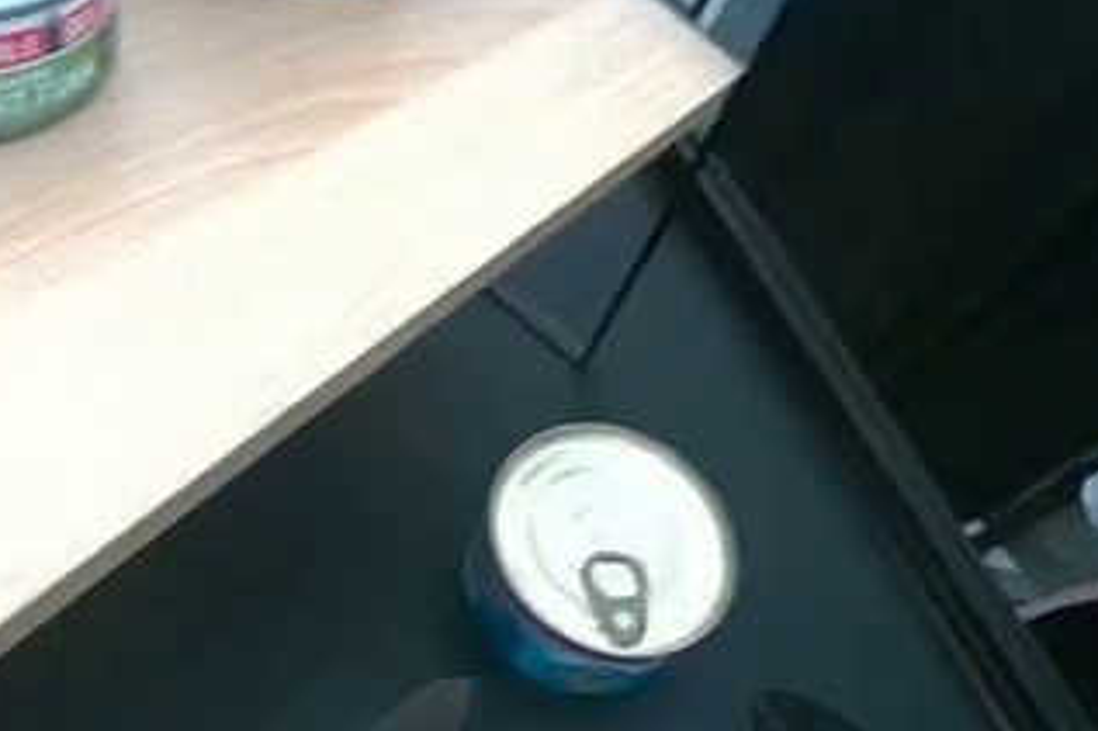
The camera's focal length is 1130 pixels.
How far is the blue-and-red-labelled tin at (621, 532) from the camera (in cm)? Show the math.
Physical span ≈ 9.1 cm
Edge pixels: (493, 643), (692, 472)
Span in the image = sqrt((692 - 493)^2 + (643 - 472)^2) = 262 px
Depth = focal length * physical span / span in the image = 1130 * 9.1 / 262 = 39.2 cm
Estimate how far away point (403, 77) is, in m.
0.287
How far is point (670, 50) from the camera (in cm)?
33.1
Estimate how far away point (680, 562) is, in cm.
37.0
